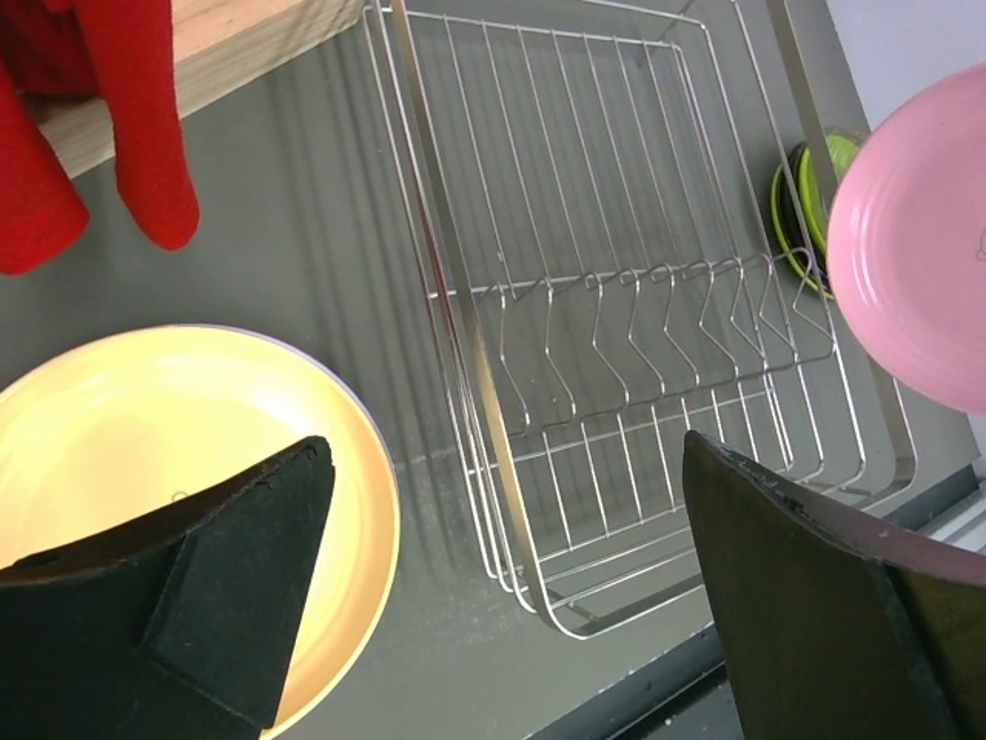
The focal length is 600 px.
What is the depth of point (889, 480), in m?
0.570
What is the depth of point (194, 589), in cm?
8.5
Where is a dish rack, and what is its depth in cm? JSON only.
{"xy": [587, 161], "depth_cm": 47.2}
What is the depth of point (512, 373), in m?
0.409
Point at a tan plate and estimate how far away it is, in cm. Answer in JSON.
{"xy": [145, 417], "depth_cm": 29.7}
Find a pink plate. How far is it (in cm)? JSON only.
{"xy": [909, 211], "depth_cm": 37.2}
